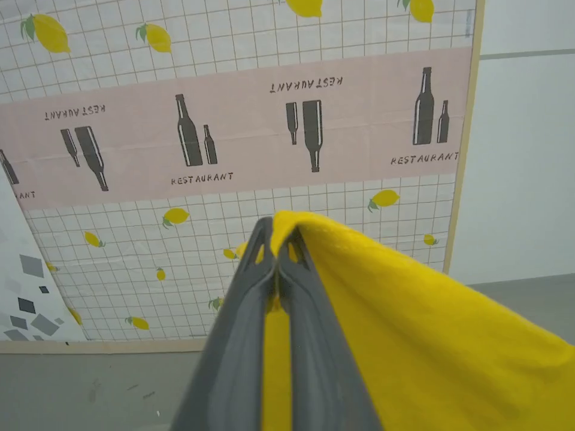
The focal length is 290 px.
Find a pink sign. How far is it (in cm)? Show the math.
Position in the image: (351, 118)
Opposite edges: (225, 73), (235, 190)
Size in pixels = sqrt((235 - 225)^2 + (190 - 73)^2) = 117 px
Real size ≈ 29.5 cm
Distance from the camera = focal length * real size / size in pixels = 290 * 29.5 / 117 = 73.1 cm
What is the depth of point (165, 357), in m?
1.06
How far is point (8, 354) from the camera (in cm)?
114.0
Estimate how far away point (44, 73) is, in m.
0.69
